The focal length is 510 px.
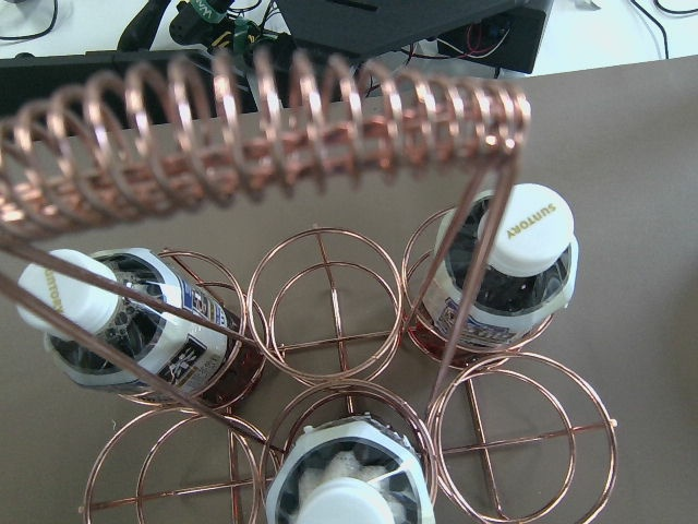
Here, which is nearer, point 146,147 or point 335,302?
point 146,147

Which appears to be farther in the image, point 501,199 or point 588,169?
point 588,169

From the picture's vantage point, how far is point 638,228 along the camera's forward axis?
0.404 meters

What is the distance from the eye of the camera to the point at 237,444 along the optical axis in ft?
1.190

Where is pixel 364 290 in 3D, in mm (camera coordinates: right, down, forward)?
(12, 21, 401)

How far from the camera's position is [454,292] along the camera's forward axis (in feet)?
0.698

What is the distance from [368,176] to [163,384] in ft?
0.945

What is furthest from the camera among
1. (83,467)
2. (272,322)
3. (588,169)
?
(588,169)

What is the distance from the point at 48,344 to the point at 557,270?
0.691ft

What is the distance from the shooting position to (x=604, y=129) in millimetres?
437

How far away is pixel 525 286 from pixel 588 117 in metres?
0.313

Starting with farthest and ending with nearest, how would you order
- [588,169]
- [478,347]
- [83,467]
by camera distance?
[588,169], [83,467], [478,347]

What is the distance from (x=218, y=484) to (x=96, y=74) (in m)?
0.363

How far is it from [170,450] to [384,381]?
6.34 inches

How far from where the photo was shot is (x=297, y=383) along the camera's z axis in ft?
1.233

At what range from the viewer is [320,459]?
183 mm

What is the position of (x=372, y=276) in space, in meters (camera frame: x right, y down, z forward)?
(0.018, 0.009, 0.405)

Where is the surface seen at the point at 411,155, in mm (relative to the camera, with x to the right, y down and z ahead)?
(9, -15, 71)

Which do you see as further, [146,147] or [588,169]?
[588,169]

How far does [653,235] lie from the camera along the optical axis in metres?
0.401

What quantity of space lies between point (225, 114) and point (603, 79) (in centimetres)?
48.2

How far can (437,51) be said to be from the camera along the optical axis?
1.954 ft

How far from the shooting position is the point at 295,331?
392mm
